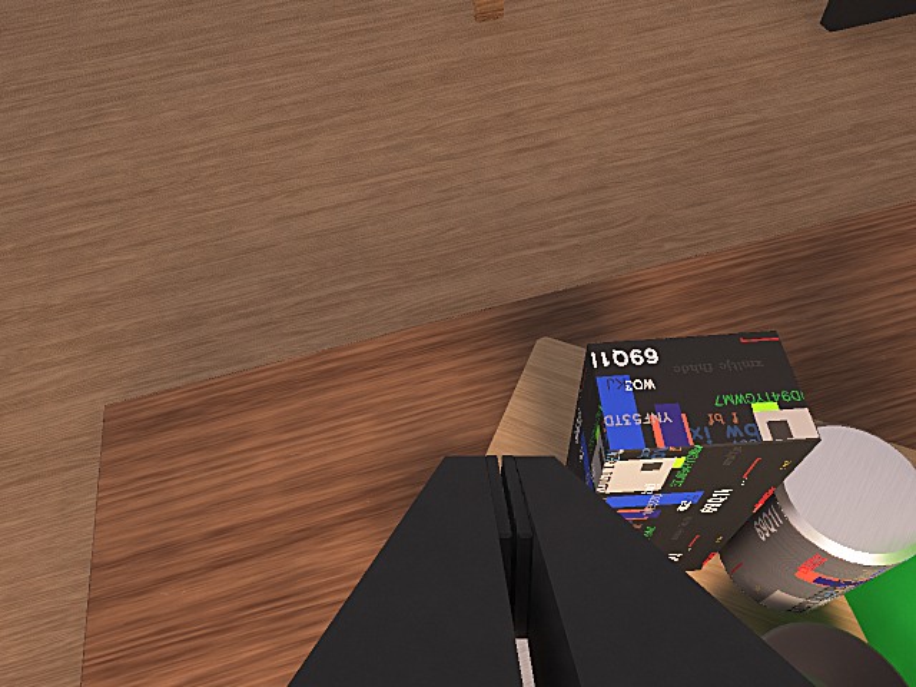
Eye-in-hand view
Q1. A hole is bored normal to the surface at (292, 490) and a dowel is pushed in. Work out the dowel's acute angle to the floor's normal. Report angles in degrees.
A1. 0

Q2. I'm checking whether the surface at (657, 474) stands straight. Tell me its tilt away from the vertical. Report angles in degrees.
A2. 0

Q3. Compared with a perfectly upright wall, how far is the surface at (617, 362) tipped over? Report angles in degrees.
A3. 90

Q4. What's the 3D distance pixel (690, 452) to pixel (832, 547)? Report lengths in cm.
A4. 10.9

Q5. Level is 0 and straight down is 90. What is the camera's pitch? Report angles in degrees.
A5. 55

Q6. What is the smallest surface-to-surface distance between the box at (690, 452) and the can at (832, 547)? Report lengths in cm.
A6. 1.3

